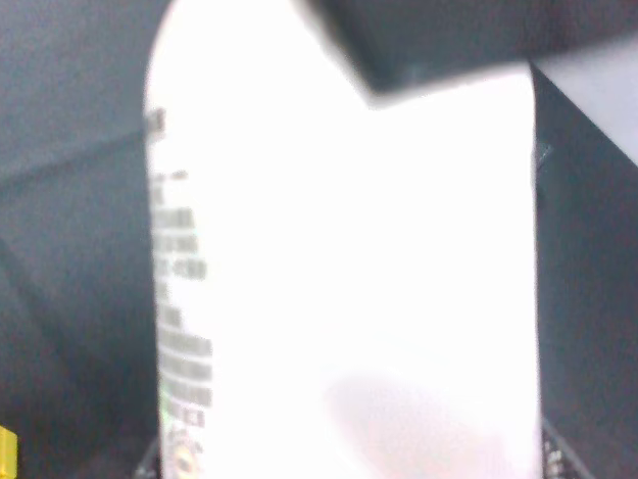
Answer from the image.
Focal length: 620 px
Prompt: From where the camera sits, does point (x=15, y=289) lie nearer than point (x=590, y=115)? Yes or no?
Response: yes

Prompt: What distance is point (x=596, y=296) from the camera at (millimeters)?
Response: about 371 mm

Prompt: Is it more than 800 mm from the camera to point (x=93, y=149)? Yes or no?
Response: no

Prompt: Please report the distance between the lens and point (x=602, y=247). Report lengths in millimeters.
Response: about 389 mm

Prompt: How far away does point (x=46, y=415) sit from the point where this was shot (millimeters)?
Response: about 278 mm

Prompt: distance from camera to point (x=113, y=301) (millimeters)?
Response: about 307 mm

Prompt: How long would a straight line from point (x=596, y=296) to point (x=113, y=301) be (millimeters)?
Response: about 273 mm

